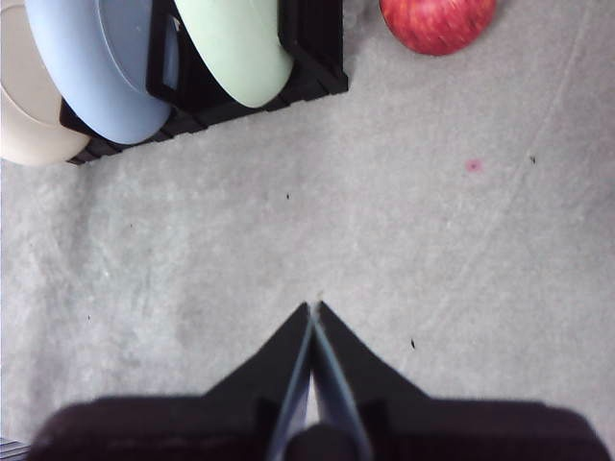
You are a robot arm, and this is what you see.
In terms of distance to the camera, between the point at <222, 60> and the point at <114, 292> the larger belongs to the point at <114, 292>.
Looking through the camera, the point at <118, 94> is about 14.1 inches away.
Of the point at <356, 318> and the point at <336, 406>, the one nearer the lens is the point at <336, 406>.
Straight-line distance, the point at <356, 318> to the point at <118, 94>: 10.4 inches.
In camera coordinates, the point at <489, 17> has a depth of 11.5 inches.
